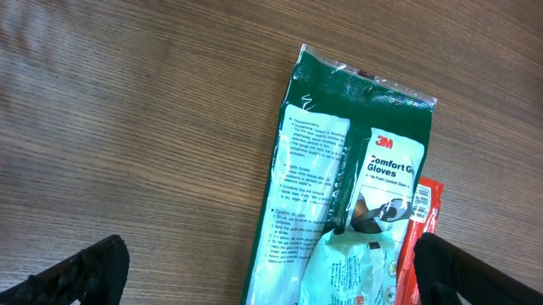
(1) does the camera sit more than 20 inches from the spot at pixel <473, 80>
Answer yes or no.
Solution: No
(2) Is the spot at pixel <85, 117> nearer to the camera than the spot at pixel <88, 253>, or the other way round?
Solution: The spot at pixel <88, 253>
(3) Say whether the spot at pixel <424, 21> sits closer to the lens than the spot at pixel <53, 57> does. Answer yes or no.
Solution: No
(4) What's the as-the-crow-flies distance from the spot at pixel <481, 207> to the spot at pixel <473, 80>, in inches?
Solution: 4.9 inches
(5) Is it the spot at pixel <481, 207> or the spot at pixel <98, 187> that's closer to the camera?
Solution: The spot at pixel <98, 187>
